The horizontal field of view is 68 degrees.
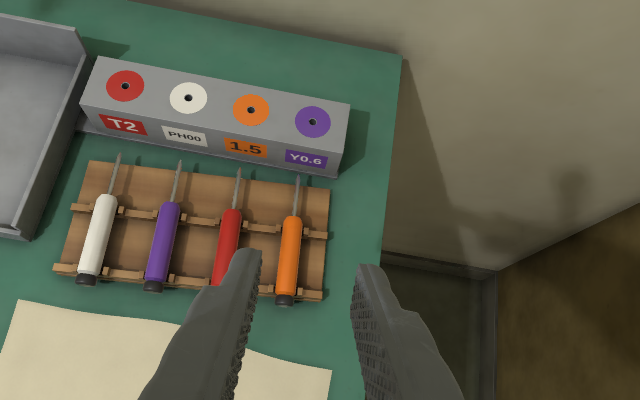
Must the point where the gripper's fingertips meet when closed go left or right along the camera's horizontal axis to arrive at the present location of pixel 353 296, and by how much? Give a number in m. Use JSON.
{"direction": "right", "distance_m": 0.020}

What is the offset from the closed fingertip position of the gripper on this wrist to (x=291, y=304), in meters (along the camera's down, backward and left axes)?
(0.045, -0.160, 0.016)

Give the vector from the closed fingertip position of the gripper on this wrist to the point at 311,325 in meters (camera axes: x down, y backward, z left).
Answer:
(0.066, -0.182, 0.001)

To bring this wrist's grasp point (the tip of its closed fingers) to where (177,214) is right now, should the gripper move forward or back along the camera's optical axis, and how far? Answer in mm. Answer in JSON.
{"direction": "forward", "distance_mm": 178}

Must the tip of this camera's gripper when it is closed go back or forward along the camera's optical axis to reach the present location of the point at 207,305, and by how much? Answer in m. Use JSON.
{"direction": "back", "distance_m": 0.064}

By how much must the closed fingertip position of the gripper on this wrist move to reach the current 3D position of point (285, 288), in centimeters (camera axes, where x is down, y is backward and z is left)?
(3.2, -16.1, 2.1)

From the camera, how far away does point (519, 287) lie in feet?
3.489

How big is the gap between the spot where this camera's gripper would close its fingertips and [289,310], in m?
0.193

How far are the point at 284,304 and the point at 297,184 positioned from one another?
4.00 inches

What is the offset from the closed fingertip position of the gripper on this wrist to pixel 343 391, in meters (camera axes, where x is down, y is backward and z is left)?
(0.114, -0.166, -0.024)

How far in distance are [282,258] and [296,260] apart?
0.011 metres

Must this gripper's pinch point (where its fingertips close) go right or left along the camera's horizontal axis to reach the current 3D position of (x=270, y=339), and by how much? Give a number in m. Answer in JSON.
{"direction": "left", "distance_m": 0.034}

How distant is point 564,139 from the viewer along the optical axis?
2.008ft

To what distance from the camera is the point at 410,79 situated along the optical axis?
54.8 cm

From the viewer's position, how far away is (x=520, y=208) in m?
0.827

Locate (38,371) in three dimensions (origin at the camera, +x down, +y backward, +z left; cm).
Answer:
(12.7, -35.3, 20.8)

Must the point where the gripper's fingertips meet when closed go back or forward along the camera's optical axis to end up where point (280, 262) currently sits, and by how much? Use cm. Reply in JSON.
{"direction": "forward", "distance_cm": 17.1}

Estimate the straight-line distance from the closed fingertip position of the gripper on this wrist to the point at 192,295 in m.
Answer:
0.209

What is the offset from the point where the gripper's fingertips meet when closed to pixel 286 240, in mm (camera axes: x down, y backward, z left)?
(-3, -175, 21)
